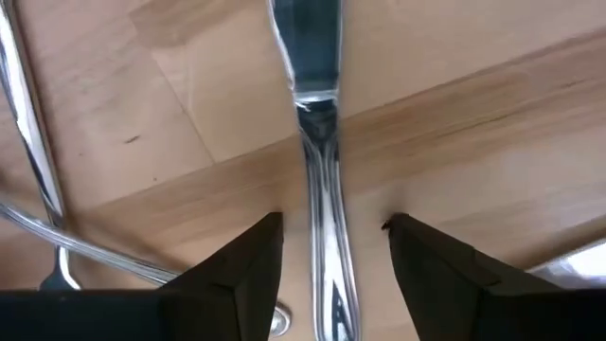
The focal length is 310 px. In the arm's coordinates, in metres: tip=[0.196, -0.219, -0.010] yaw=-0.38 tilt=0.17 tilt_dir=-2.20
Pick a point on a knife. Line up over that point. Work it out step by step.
Knife: pixel (321, 190)
Where the gripper would land: (333, 226)
Error right in the picture ≈ -0.005 m
Error up in the picture ≈ 0.016 m
Picture right, in the arm's axes = (cos(yaw), sin(yaw)) = (cos(-0.38), sin(-0.38)) = (0.929, -0.371)
Picture up, in the arm's axes = (-sin(yaw), cos(yaw)) = (0.371, 0.929)
Move = error right · picture right + error up · picture up = -0.005 · (0.929, -0.371) + 0.016 · (0.371, 0.929) = (0.001, 0.017) m
Target = tip + move = (0.196, -0.219) + (0.001, 0.017) = (0.197, -0.202) m
Distance to move = √(0.001² + 0.017²) = 0.017 m
Lined up to begin with (within 0.02 m)? 0.017 < 0.02, so yes
